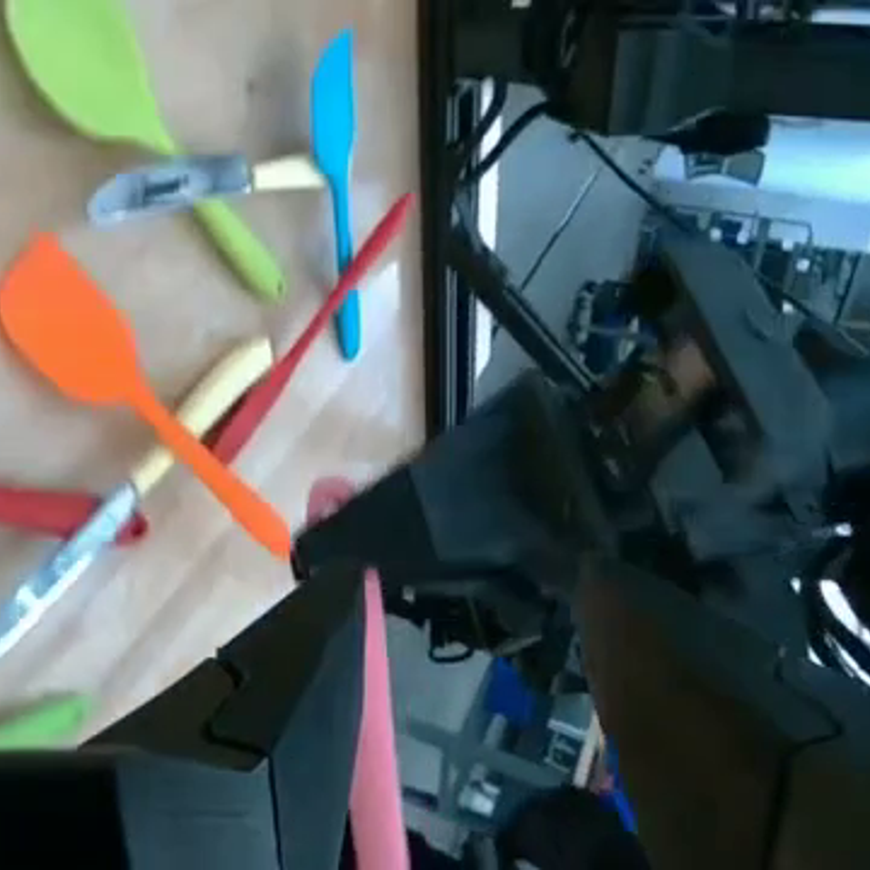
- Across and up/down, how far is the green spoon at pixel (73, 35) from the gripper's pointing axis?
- 10.9 cm left, then 9.2 cm up
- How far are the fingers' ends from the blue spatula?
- approx. 31.5 cm
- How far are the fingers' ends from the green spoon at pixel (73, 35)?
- approx. 22.3 cm
